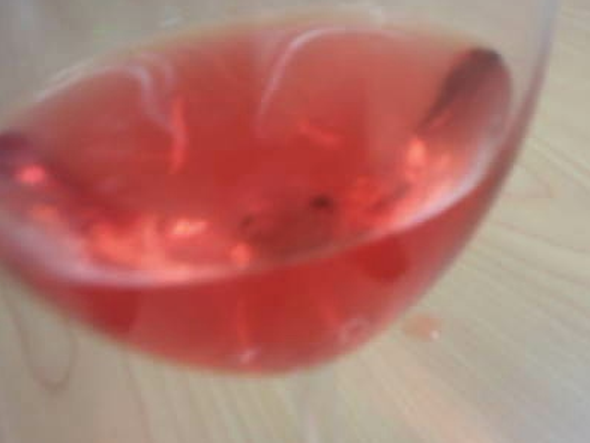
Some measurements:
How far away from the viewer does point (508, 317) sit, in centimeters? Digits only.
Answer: 23.9
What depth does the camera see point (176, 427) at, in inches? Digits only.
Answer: 8.9
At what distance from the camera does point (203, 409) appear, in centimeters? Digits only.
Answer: 22.9
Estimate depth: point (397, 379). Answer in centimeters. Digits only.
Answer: 22.5
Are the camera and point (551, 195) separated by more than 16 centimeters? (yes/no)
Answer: Yes.
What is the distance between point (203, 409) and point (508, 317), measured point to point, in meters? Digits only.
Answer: 0.110
